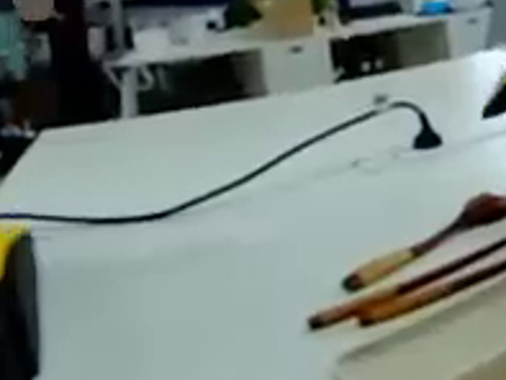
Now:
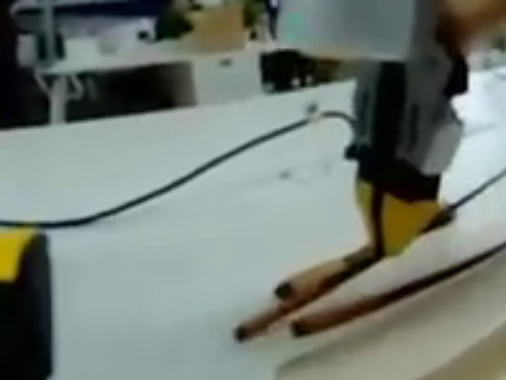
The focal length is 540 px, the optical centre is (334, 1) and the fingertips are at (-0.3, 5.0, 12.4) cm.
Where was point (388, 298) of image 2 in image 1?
[451, 288]
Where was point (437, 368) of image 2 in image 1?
[495, 356]
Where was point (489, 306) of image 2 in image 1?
out of view
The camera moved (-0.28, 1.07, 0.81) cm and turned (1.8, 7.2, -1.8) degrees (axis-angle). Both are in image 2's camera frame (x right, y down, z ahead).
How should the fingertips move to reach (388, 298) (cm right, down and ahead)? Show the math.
In image 1: (451, 288)
Lens distortion: too large to triangulate
Depth ≈ 28.5 cm
Right of the camera ≈ 3.2 cm
Down from the camera ≈ 17.7 cm
Offset = (right, down, depth) - fingertips = (3.2, 17.7, 28.5) - (-0.3, 5.0, 12.4) = (3.5, 12.7, 16.1) cm
Between the fingers? no
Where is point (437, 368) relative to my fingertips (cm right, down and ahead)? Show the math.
In image 1: (495, 356)
Lens distortion: too large to triangulate
Depth ≈ 20.1 cm
Right of the camera ≈ 4.7 cm
Down from the camera ≈ 16.8 cm
Offset = (right, down, depth) - fingertips = (4.7, 16.8, 20.1) - (-0.3, 5.0, 12.4) = (5.0, 11.8, 7.7) cm
Between the fingers? no
